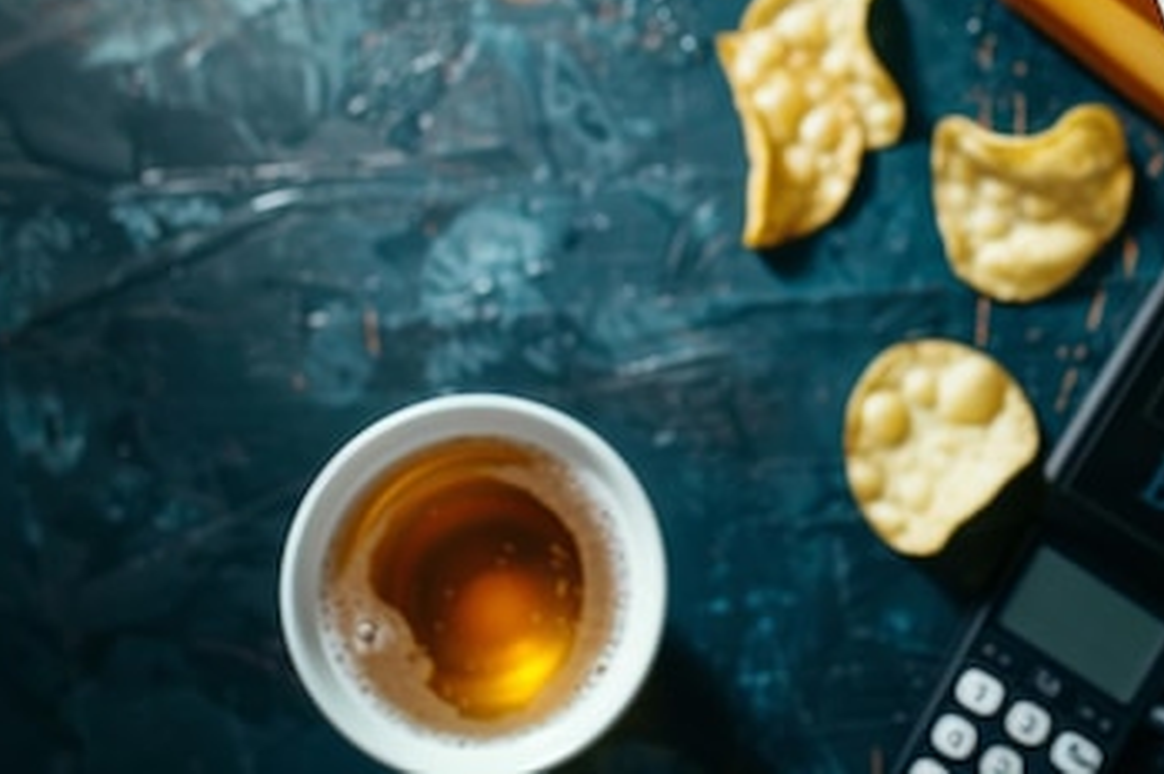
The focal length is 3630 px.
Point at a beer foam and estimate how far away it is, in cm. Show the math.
Position in the image: (411, 665)
Opposite edges: (335, 665), (625, 558)
Size in pixels = √((625 - 335)² + (665 - 558)²) = 309 px
Actual size ≈ 6.6 cm
Depth = focal length × actual size / size in pixels = 3630 × 6.6 / 309 = 77.5 cm
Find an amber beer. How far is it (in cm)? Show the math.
Position in the image: (475, 585)
Opposite edges: (438, 728), (508, 442)
Size in pixels = √((508 - 438)² + (728 - 442)²) = 294 px
Actual size ≈ 6.4 cm
Depth = focal length × actual size / size in pixels = 3630 × 6.4 / 294 = 79.0 cm
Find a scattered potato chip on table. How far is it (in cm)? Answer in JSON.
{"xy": [808, 91], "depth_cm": 79.7}
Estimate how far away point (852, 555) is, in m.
0.793
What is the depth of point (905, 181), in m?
0.802
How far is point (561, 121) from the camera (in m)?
0.804
